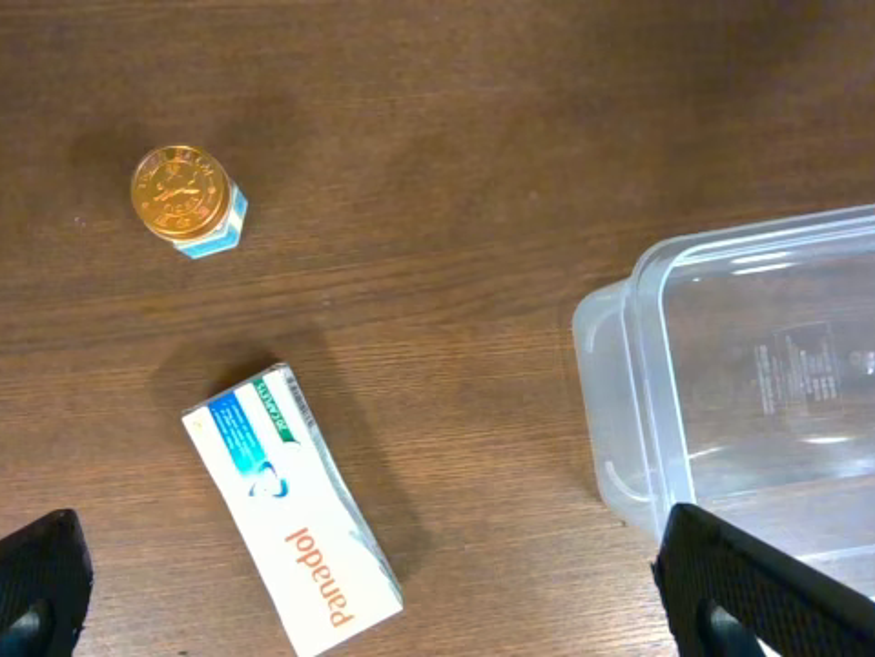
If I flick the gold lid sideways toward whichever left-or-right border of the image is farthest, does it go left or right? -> right
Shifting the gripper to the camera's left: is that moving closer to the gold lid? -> yes
